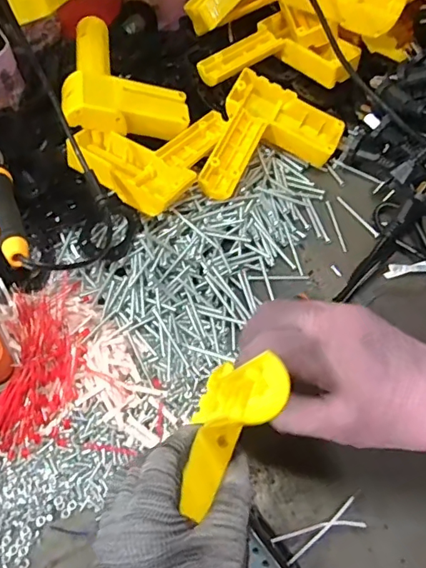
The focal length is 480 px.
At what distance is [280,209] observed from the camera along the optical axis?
0.480 metres

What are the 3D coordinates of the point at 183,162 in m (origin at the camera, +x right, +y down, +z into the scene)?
(-0.028, -0.112, 0.446)

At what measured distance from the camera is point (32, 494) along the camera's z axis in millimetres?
354

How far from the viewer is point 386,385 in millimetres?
249

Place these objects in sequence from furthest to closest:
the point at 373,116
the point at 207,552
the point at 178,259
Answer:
the point at 373,116, the point at 178,259, the point at 207,552

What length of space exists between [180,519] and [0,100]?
0.437 m

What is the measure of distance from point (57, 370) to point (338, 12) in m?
0.431

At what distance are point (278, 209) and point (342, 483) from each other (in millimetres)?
254

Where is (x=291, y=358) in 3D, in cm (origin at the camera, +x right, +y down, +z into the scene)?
(4.2, 4.0, 26.2)

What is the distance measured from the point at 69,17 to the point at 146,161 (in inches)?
7.89

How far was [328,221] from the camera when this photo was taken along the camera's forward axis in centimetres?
48.2

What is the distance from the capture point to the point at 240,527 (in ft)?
0.862

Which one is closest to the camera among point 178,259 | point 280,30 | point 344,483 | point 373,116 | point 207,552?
point 207,552

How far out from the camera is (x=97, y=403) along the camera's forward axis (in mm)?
383

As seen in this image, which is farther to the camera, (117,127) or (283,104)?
(283,104)

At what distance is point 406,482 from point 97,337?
0.275 metres

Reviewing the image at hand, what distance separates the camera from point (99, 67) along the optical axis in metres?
0.454

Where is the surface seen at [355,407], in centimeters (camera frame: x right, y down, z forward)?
(7.6, 6.6, 25.8)

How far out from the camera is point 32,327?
385 mm

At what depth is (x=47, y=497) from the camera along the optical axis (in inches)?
13.92

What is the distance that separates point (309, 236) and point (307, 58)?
0.201 meters

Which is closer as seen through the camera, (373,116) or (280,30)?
(373,116)
